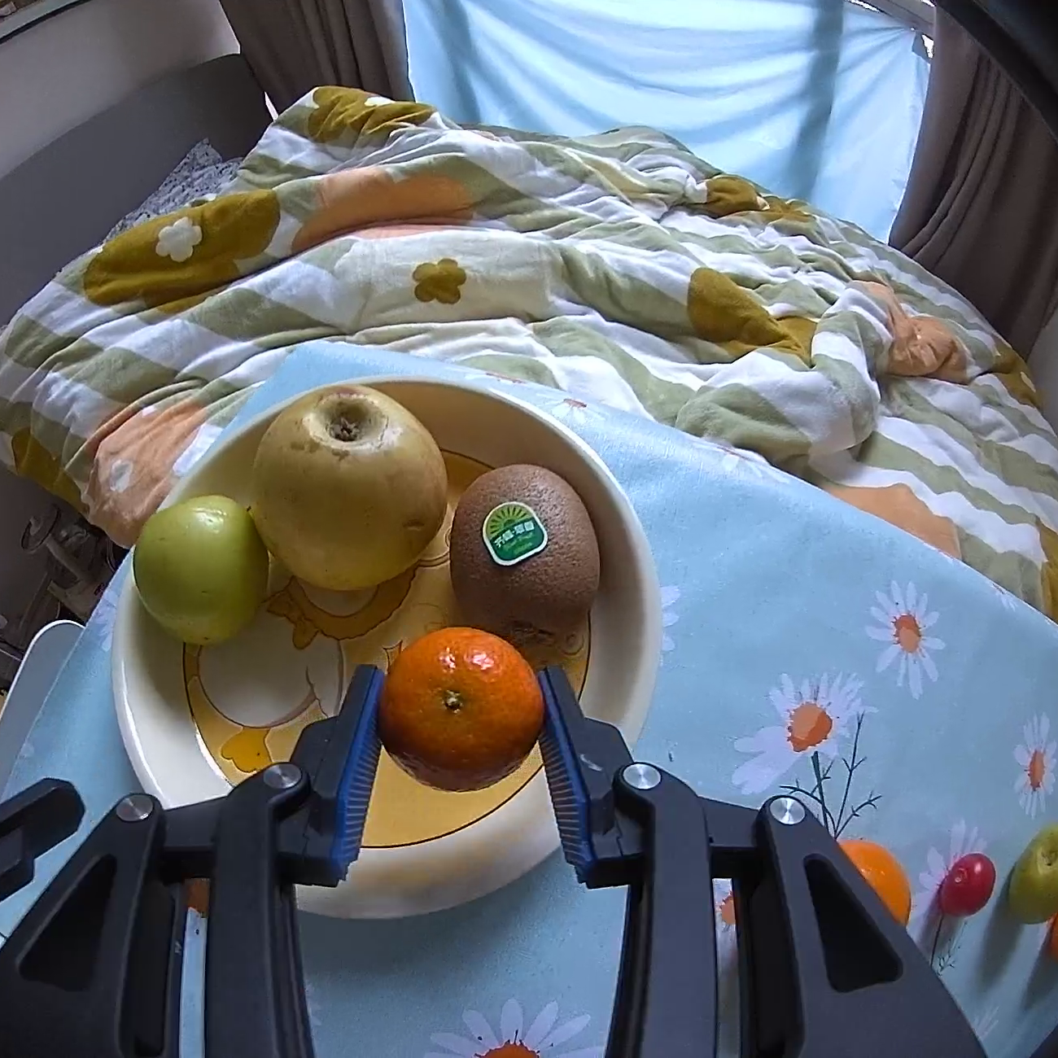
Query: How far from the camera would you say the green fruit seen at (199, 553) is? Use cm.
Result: 15.3 cm.
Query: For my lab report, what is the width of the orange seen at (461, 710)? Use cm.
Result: 3.4 cm.
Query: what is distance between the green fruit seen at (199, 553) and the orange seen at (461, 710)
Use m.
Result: 0.110 m.
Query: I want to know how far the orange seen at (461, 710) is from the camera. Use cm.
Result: 9.5 cm.
